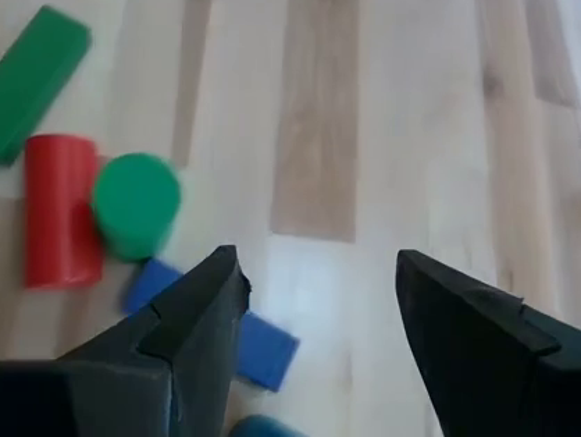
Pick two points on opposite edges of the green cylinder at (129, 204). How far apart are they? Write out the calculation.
Physical span ≈ 2.7 cm
Endpoints: (93, 192), (174, 219)
Span in pixels = √((174 - 93)² + (219 - 192)²) = 85 px
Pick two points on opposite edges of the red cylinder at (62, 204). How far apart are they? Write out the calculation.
Physical span ≈ 6.0 cm
Endpoints: (62, 135), (64, 287)
Span in pixels = √((64 - 62)² + (287 - 135)²) = 152 px
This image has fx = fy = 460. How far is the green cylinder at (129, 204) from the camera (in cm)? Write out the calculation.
Depth = focal length × physical span / span in pixels = 460 × 2.7 / 85 = 14.6 cm
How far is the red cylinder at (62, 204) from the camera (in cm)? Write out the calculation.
Depth = focal length × physical span / span in pixels = 460 × 6.0 / 152 = 18.2 cm
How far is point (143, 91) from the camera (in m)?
0.23
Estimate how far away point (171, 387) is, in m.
0.06
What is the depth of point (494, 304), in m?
0.07
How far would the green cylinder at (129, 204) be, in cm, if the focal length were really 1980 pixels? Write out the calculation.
Depth = focal length × physical span / span in pixels = 1980 × 2.7 / 85 = 62.9 cm
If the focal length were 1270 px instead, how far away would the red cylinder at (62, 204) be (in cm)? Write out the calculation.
Depth = focal length × physical span / span in pixels = 1270 × 6.0 / 152 = 50.1 cm
